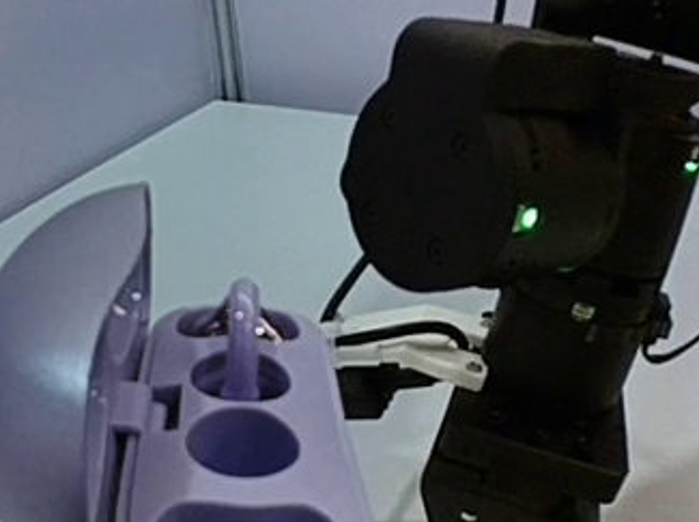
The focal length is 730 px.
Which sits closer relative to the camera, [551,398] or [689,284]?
[551,398]

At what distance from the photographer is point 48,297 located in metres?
0.08

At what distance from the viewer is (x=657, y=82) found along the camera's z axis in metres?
0.19

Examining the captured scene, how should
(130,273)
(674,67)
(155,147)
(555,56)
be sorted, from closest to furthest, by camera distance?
(130,273), (555,56), (674,67), (155,147)

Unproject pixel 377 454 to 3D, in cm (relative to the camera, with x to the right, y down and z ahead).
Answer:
(1.8, 11.3, 41.8)

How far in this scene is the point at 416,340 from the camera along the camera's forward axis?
0.908ft

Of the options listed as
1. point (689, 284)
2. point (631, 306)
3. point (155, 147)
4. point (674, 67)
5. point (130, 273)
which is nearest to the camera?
point (130, 273)

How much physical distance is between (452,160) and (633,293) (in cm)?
9.7

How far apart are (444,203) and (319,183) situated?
0.56m

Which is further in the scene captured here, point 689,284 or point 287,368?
point 689,284

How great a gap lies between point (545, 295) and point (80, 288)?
0.19 m

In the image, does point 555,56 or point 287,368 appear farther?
point 555,56

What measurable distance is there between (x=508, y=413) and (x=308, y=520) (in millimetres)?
186

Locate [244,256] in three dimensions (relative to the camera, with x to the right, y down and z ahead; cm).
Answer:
(-8.9, -0.4, 61.7)

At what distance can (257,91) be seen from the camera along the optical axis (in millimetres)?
1017

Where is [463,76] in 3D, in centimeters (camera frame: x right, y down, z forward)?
(2.8, -4.3, 17.0)

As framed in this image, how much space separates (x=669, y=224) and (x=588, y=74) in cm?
6.9

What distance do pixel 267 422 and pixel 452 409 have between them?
171 millimetres

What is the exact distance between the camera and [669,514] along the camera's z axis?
36.4cm

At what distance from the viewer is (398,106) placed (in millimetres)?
187

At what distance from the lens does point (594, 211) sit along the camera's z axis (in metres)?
0.19

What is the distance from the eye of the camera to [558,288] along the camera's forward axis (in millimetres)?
237

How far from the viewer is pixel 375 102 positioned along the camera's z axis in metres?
0.19
